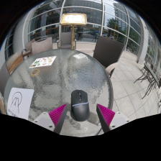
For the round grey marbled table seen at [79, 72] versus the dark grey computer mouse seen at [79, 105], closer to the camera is the dark grey computer mouse.
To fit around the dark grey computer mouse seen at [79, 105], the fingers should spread 5.2 cm.
